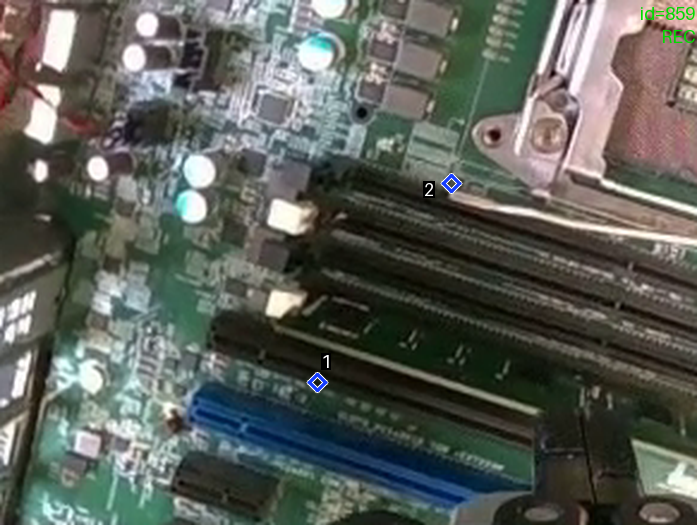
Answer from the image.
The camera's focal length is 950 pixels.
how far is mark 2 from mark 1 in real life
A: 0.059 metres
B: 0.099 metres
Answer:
A
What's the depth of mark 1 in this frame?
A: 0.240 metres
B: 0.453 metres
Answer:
A
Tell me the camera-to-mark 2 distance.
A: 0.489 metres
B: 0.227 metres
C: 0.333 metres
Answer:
B
